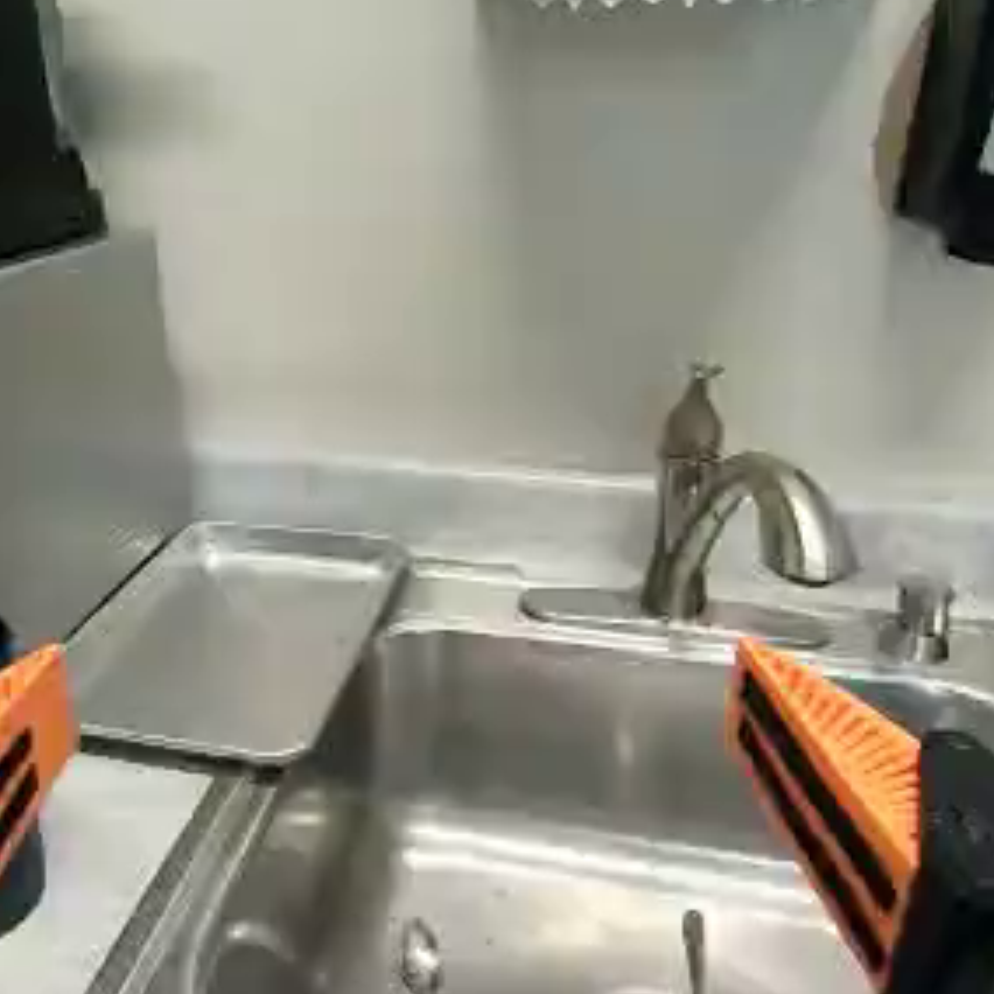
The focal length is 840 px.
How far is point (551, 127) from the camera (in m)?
0.72
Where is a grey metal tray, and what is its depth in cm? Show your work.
Position in the image: (225, 652)
Opposite edges: (98, 614), (354, 657)
Size in the image = sqrt((354 - 98)^2 + (657 - 614)^2) = 260 px
Real size: about 22.8 cm
Depth = focal length * real size / size in the image = 840 * 22.8 / 260 = 73.7 cm
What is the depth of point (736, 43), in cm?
66.5
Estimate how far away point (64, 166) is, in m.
0.68
